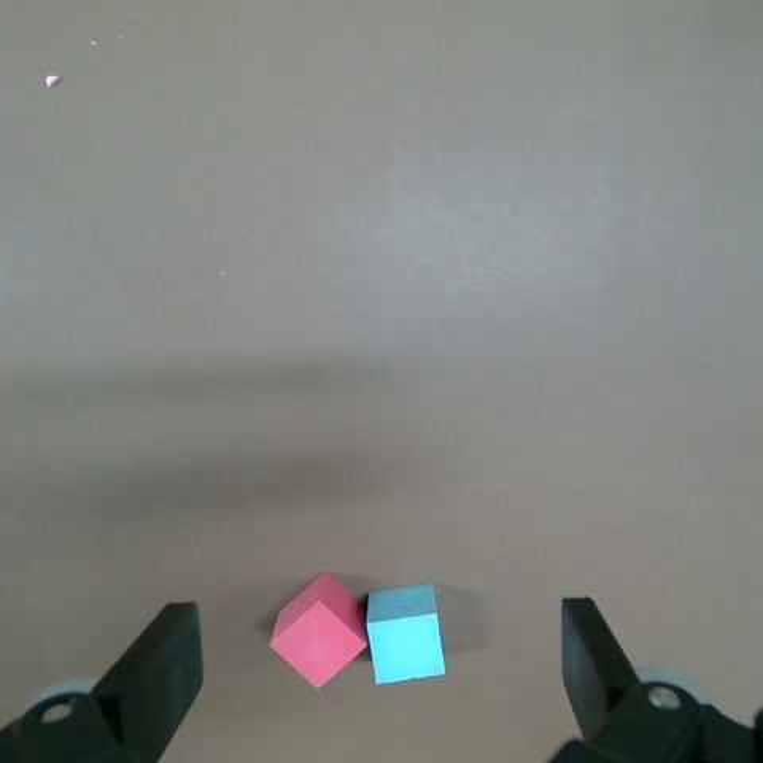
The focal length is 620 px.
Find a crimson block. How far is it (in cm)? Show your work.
Location: (318, 635)
Edges: (289, 662), (353, 598)
Span in the image = sqrt((353 - 289)^2 + (662 - 598)^2) = 91 px
Real span ≈ 7.7 cm
Depth = focal length * real span / span in the image = 620 * 7.7 / 91 = 52.5 cm
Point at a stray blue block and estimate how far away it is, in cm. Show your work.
Location: (404, 627)
Edges: (397, 589), (410, 679)
Span in the image = sqrt((410 - 397)^2 + (679 - 589)^2) = 91 px
Real span ≈ 7.7 cm
Depth = focal length * real span / span in the image = 620 * 7.7 / 91 = 52.5 cm
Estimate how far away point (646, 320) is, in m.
0.56
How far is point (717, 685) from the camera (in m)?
0.62
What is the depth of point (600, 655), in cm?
11.9
